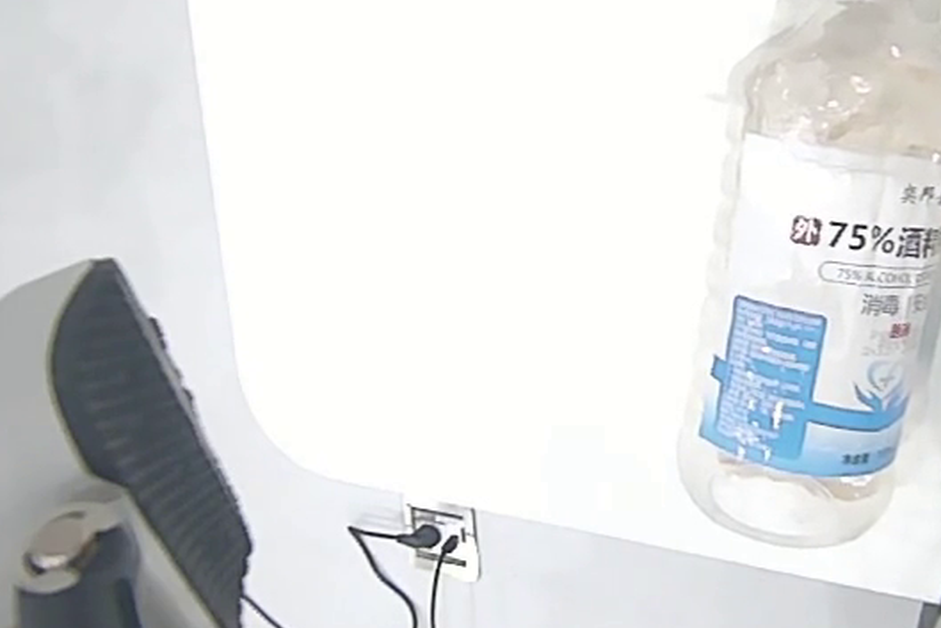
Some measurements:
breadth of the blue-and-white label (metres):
0.053
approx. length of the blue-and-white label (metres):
0.087
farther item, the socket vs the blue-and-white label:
socket
